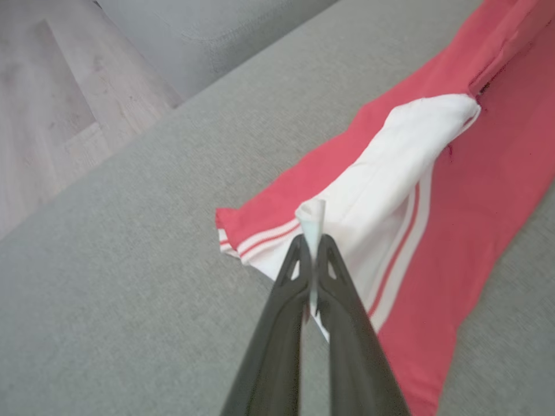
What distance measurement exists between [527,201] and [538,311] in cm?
7.4

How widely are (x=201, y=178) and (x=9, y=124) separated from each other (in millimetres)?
1364

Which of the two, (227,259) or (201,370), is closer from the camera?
(201,370)

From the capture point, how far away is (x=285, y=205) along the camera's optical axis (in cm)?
21.4

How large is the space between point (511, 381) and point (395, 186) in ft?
0.45

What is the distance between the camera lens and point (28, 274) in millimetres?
281

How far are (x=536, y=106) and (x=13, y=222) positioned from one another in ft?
3.97

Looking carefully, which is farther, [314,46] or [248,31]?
[248,31]

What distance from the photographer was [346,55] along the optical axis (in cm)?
29.9

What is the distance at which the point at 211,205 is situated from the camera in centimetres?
24.8

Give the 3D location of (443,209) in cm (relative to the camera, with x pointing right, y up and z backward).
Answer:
(11.4, -0.1, -18.2)

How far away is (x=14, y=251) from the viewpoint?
0.31m

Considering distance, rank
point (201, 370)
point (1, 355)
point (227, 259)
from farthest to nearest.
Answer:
1. point (1, 355)
2. point (227, 259)
3. point (201, 370)

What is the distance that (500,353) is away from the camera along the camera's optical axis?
149 millimetres

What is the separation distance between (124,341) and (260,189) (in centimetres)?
15.3

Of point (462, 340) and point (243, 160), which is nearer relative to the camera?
point (462, 340)

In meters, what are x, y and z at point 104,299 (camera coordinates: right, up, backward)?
(-0.138, -0.073, -0.236)

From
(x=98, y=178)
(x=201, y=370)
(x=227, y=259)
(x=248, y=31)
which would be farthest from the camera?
(x=248, y=31)

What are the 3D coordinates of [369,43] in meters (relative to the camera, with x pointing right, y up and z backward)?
(0.098, 0.178, -0.298)

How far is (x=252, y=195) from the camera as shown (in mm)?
239

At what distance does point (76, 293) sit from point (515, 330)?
0.33 m

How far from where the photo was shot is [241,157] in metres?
0.27

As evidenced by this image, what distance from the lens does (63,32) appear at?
1.49 meters
